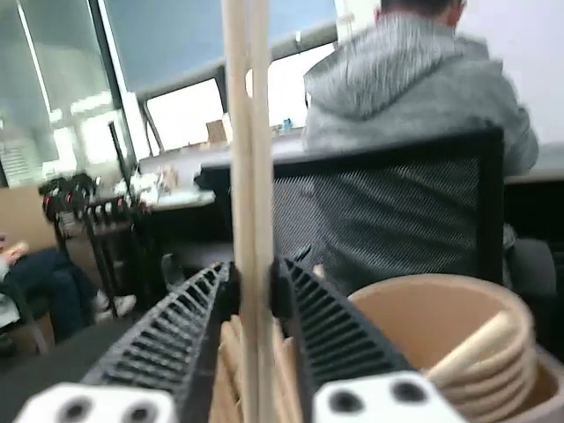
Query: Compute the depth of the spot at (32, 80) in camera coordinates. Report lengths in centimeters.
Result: 277.6 cm
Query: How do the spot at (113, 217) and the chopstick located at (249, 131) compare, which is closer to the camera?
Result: the chopstick located at (249, 131)
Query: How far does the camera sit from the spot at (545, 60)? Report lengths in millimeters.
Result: 1516 mm
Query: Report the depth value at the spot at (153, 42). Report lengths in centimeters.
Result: 273.1 cm
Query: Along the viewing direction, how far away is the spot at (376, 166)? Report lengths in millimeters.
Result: 607 mm
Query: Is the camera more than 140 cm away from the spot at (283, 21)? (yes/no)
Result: yes
